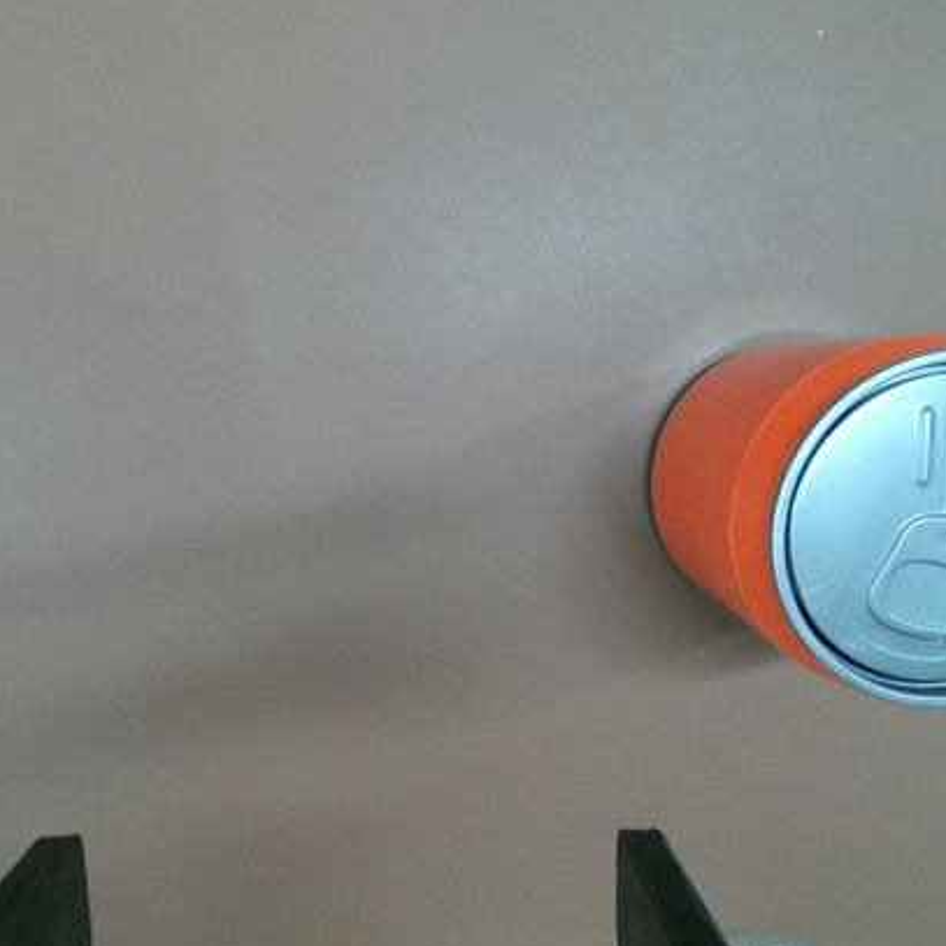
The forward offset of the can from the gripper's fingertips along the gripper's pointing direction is 0.244 metres.
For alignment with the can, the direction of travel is right.
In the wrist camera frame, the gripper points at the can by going up.
